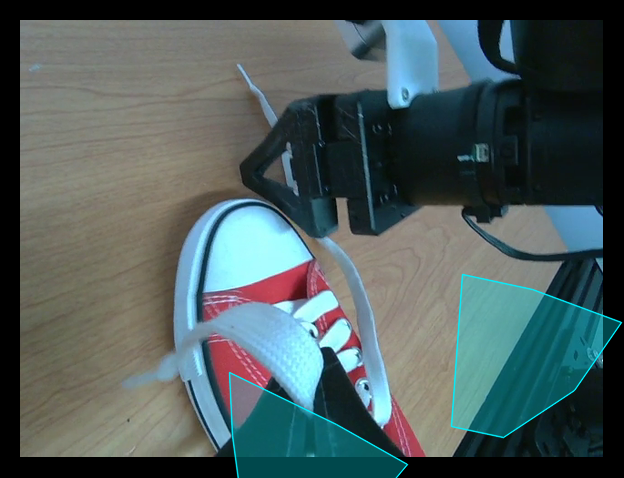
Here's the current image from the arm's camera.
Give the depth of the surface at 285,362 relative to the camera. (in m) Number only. 0.075
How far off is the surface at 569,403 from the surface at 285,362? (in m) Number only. 0.406
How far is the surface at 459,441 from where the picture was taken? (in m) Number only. 0.272
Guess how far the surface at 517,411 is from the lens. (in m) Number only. 0.328
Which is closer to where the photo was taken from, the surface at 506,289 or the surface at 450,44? surface at 506,289
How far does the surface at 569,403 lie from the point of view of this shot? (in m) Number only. 0.351
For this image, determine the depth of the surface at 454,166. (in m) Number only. 0.153
